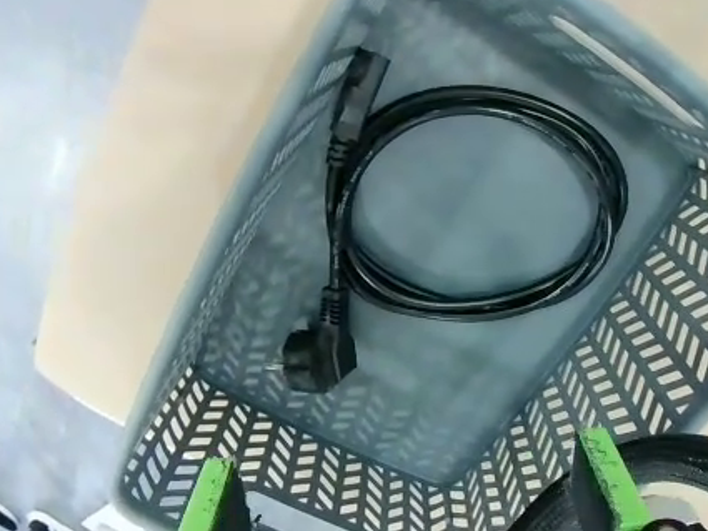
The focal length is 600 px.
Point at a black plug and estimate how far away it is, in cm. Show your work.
Position in the image: (319, 353)
Edges: (284, 343), (353, 338)
Apparent size = √((353 − 284)² + (343 − 338)²) = 69 px
True size ≈ 3.8 cm
Distance = focal length × true size / apparent size = 600 × 3.8 / 69 = 33.0 cm
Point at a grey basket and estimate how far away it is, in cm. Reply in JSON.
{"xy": [385, 481], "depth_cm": 38.6}
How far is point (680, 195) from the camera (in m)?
0.326
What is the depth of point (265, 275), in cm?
34.1
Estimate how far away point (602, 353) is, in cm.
33.2
